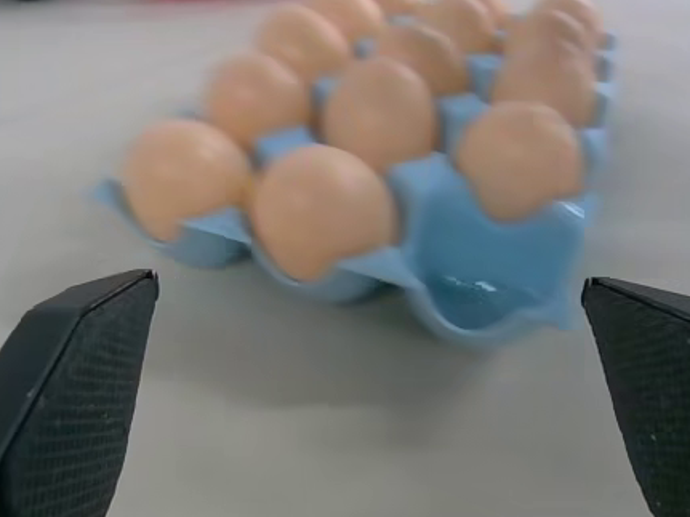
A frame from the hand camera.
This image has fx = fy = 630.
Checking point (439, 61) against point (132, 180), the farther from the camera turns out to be point (439, 61).
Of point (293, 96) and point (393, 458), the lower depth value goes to point (393, 458).
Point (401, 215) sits 17.5 centimetres from the camera.
